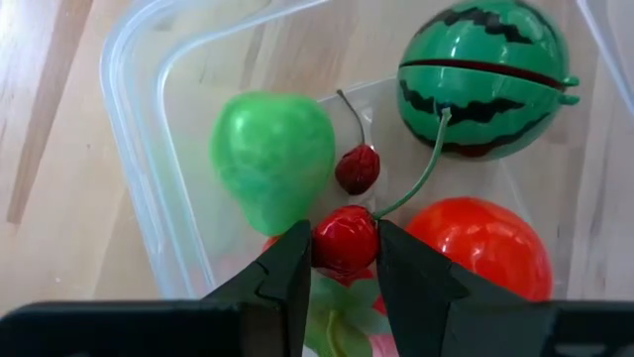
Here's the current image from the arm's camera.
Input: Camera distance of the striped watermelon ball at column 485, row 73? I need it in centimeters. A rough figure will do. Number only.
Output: 10
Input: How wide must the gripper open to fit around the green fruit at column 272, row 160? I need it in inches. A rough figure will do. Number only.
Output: 2
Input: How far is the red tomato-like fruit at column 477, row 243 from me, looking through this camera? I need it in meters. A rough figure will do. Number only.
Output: 0.11
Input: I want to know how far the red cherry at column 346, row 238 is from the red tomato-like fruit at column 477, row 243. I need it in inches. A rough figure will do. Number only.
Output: 2
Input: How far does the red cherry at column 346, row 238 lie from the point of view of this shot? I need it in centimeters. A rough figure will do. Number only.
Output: 10
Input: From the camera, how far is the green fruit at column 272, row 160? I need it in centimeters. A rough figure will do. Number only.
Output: 11
